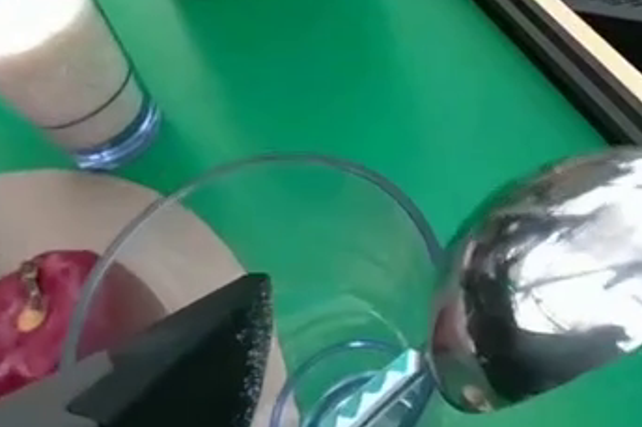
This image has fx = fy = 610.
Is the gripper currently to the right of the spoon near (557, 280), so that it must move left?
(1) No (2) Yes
1
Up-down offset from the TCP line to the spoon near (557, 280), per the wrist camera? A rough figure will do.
Up: 1 cm
